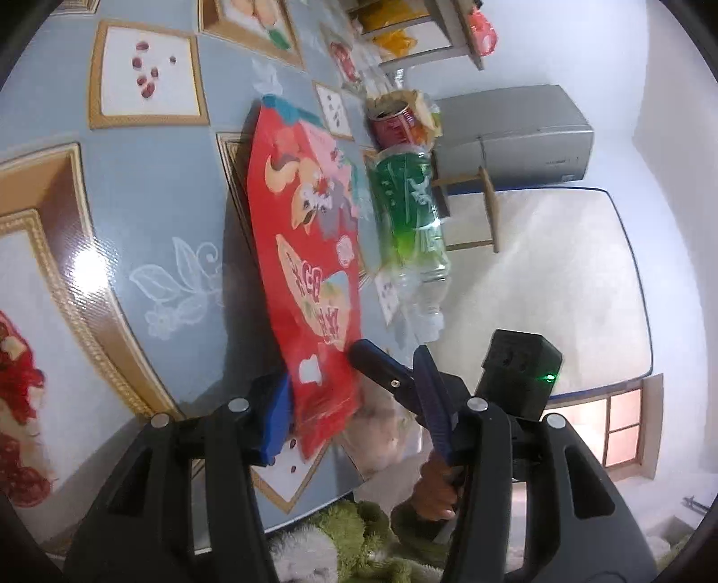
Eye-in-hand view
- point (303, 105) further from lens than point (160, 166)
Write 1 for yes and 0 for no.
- 1
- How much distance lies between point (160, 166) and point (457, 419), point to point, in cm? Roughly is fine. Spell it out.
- fourteen centimetres
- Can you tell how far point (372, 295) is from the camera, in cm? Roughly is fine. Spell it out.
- twenty-seven centimetres
